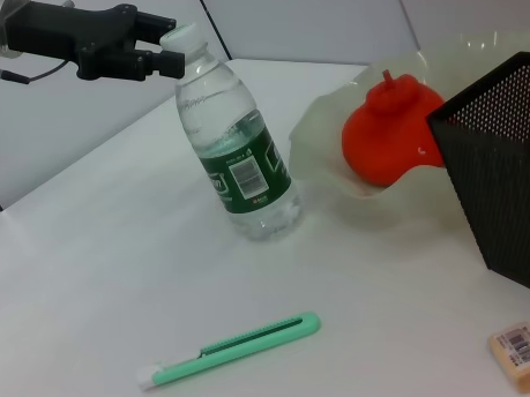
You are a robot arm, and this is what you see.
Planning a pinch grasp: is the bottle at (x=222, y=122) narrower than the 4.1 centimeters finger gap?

No.

